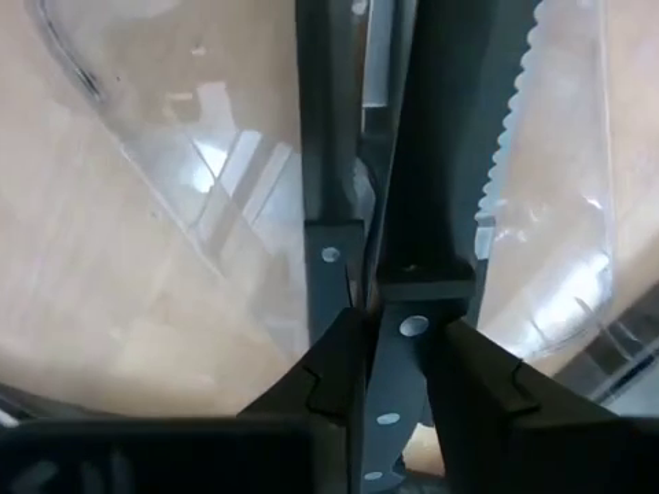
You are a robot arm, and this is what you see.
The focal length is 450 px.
Depth to pixel (589,369), please. Answer: Its depth is about 22.3 cm.
Can you tell if pixel (48,39) is closer to the camera than pixel (641,362)? Answer: Yes.
What's the camera's distance to pixel (150,340)? Answer: That's 18.6 cm.
Which sits in front relative to the camera, pixel (411,345) or pixel (44,303)? Answer: Closer: pixel (411,345)
